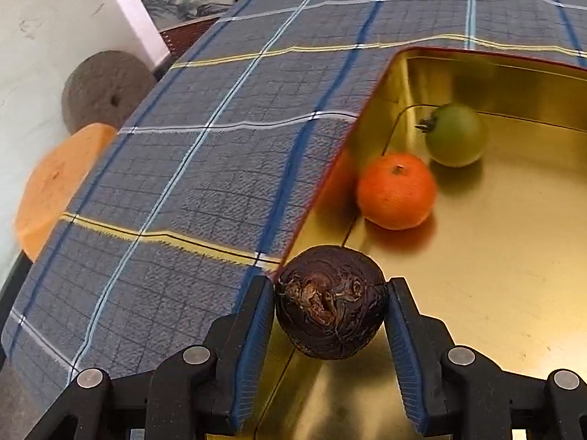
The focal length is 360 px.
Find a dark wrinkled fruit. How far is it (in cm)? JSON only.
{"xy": [331, 303], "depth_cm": 10.3}
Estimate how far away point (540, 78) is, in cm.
17.9
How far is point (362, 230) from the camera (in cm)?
19.4
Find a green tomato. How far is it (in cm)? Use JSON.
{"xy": [456, 135], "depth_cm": 18.3}
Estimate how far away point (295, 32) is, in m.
0.36
